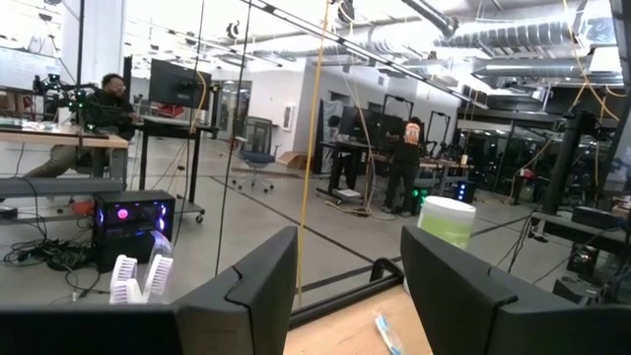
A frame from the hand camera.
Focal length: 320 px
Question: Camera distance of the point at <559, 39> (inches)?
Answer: Around 136.4 inches

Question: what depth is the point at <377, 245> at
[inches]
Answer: Around 133.9 inches

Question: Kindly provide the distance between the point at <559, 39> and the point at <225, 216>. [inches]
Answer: Around 162.8 inches

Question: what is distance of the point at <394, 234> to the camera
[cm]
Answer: Around 387.5 centimeters

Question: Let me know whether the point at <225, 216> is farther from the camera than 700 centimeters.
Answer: No

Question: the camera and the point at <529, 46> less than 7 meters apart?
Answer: Yes

